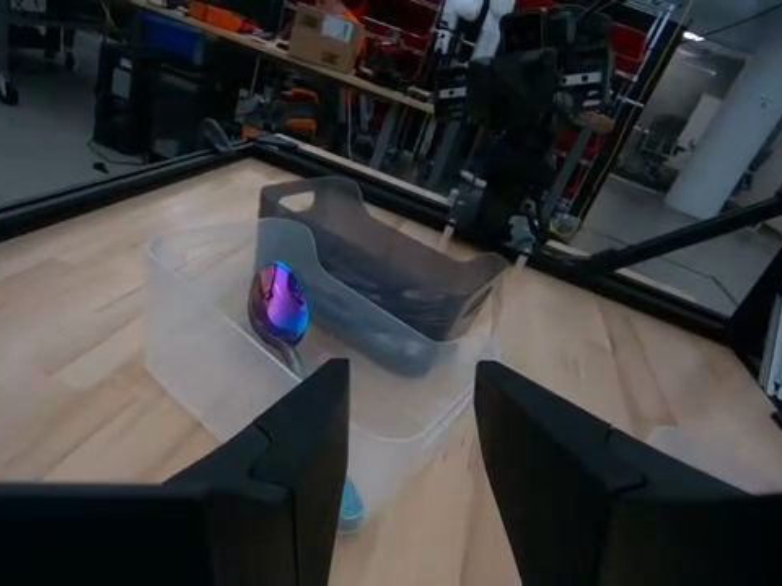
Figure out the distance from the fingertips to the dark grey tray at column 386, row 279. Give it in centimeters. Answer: 27.3
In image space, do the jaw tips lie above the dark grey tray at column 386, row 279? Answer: no
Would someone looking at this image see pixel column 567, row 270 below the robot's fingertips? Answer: no
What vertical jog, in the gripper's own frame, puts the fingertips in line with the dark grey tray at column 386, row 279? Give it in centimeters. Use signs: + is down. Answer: 6.2
